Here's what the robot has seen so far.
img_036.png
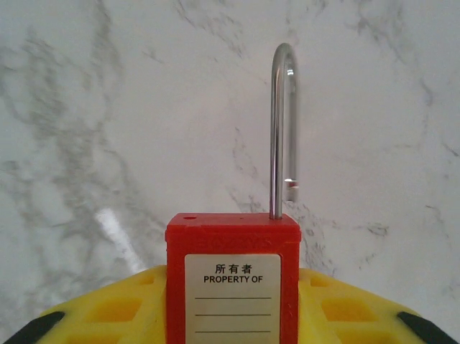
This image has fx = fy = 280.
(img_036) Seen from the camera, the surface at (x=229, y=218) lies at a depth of 9.0 centimetres.
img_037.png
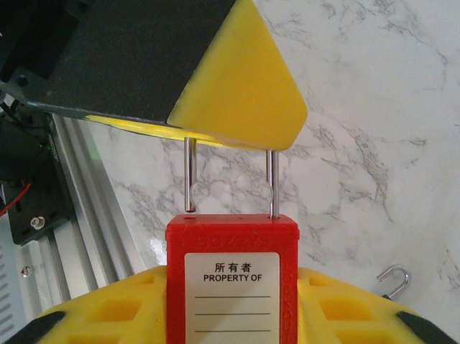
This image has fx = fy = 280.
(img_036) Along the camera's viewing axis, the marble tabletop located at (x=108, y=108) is 20.4 centimetres out.
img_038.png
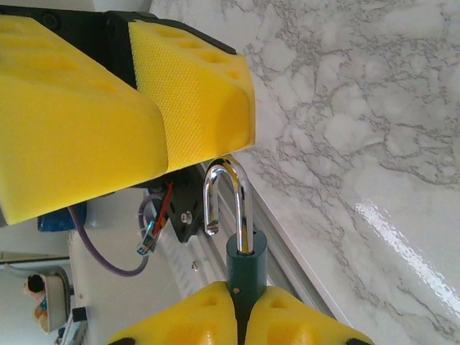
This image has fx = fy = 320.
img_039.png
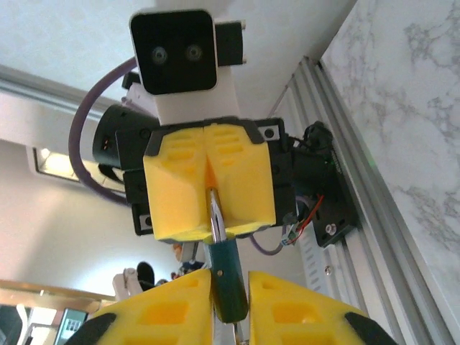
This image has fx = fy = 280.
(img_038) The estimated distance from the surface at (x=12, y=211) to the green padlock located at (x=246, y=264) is 5.1 centimetres.
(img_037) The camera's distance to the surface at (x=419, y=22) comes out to 29.6 centimetres.
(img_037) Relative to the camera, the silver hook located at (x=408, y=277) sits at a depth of 21.2 centimetres.
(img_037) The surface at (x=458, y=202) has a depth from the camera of 22.7 centimetres.
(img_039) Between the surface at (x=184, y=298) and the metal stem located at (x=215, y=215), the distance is 2.6 centimetres.
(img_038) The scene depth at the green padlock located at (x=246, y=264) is 7.9 centimetres.
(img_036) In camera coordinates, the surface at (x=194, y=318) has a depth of 7.9 centimetres.
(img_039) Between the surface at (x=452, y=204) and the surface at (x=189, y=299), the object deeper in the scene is the surface at (x=452, y=204).
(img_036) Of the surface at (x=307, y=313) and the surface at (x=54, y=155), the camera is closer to the surface at (x=307, y=313).
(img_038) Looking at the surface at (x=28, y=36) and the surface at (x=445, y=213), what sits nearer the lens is the surface at (x=28, y=36).
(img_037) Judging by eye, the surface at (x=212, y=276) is 7.9 centimetres from the camera.
